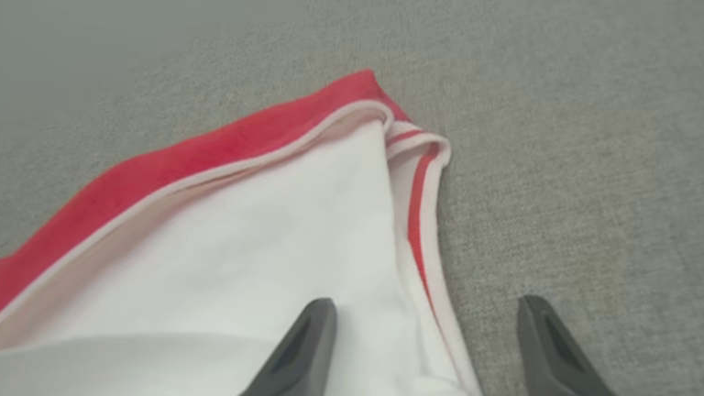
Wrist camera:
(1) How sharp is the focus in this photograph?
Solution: The image is somewhat soft and slightly blurred overall.
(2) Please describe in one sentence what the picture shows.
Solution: A piece of white fabric with red trim lies folded on a grey textured surface, with the two dark tips of a gripper visible at the bottom edge.
(3) which one is more distant the spot at 588,316 or the point near 273,271
Solution: the point near 273,271
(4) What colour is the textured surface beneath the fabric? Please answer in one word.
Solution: Grey
